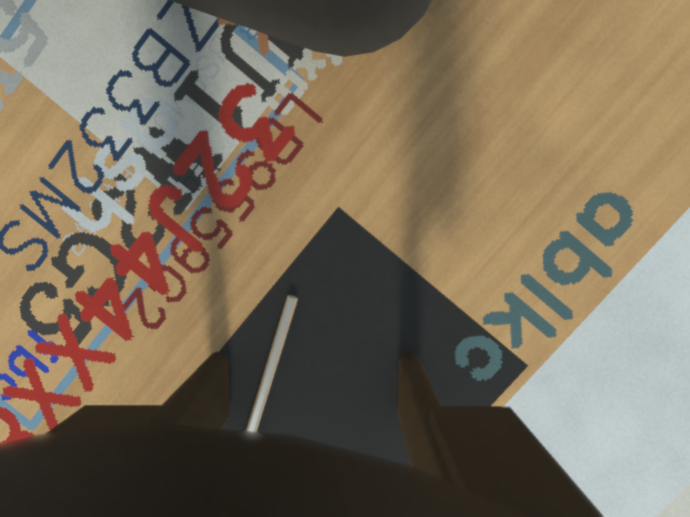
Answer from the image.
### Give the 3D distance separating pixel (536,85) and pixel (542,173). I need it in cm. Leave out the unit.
2.5

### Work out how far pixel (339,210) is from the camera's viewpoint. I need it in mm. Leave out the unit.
126

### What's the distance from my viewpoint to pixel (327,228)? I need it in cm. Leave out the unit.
12.7

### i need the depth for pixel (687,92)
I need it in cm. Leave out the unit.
11.9

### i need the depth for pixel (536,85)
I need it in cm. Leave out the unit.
12.0

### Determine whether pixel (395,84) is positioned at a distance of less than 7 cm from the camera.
no

